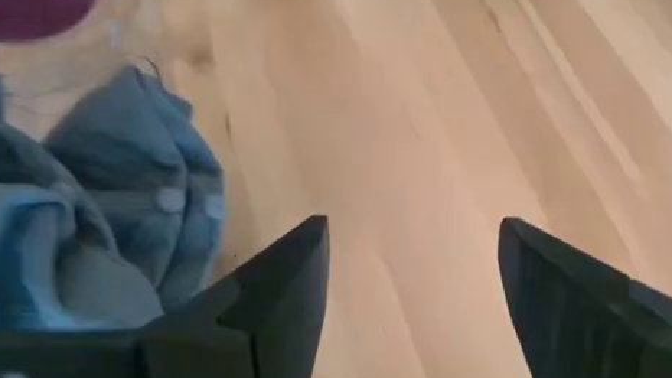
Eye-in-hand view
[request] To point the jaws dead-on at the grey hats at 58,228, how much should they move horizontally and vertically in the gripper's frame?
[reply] 16.1 cm left and 4.6 cm down
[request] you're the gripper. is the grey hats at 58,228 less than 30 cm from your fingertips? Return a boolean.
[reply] true
